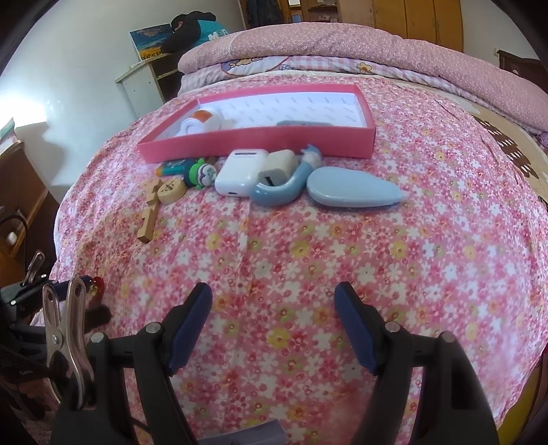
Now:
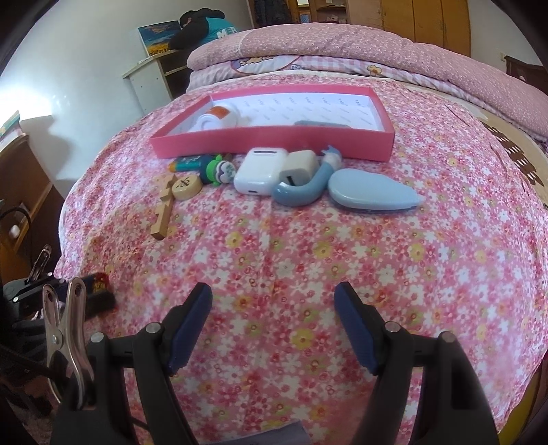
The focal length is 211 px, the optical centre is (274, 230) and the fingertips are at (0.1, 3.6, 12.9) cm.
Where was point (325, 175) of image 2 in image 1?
[303, 174]
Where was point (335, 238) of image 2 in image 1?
[313, 237]
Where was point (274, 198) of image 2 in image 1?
[253, 199]
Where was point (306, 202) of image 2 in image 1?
[284, 202]
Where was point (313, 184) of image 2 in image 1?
[291, 183]
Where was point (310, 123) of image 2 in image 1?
[293, 122]
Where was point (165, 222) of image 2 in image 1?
[151, 225]
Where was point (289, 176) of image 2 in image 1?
[268, 176]
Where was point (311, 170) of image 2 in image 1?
[289, 170]
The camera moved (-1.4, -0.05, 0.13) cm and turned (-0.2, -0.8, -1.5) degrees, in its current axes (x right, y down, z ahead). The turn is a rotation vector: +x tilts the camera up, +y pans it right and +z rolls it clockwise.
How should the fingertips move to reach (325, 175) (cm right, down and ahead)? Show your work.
In image 1: (303, 174)
Lens distortion: too large to triangulate
Depth by eye: about 16.0 cm
Right of the camera: about 4.0 cm
Down from the camera: about -4.4 cm
From the fingertips = (right, down, depth) - fingertips = (4.0, -4.4, 16.0) - (0.1, 3.6, 12.9) = (3.9, -8.0, 3.1) cm
Would the fingertips close on that exact spot? no
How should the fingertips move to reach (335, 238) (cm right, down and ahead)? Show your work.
In image 1: (313, 237)
Lens distortion: too large to triangulate
Depth by eye: about 14.3 cm
Right of the camera: about 4.3 cm
Down from the camera: about 0.6 cm
From the fingertips = (right, down, depth) - fingertips = (4.3, 0.6, 14.3) - (0.1, 3.6, 12.9) = (4.2, -3.0, 1.4) cm
Would the fingertips close on that exact spot? no
